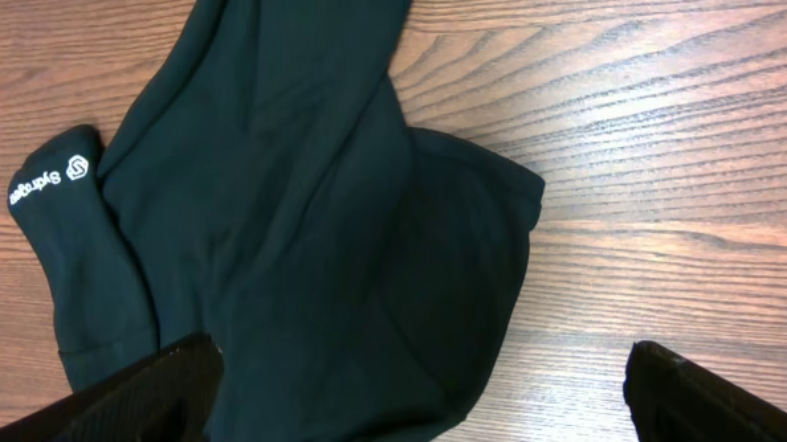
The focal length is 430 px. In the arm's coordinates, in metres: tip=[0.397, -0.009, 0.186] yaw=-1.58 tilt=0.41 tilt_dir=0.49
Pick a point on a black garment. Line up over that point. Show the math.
Black garment: pixel (300, 228)
Spot straight below the gripper: (481, 231)
Gap right in the image ≈ -0.118 m
Gap up in the image ≈ -0.001 m
Image right, in the arm's axes = (cos(yaw), sin(yaw)) = (cos(-1.58), sin(-1.58)) = (-0.009, -1.000)
Image up, in the arm's axes = (-sin(yaw), cos(yaw)) = (1.000, -0.009)
Move = gap right · image right + gap up · image up = -0.118 · (-0.009, -1.000) + (-0.001) · (1.000, -0.009) = (0.000, 0.118) m
Target = tip + move = (0.397, -0.009) + (0.000, 0.118) = (0.397, 0.109) m
Length of the move = √(0.000² + 0.118²) = 0.118 m
Lined up already (within 0.02 m)? 0.118 ≥ 0.02, so no
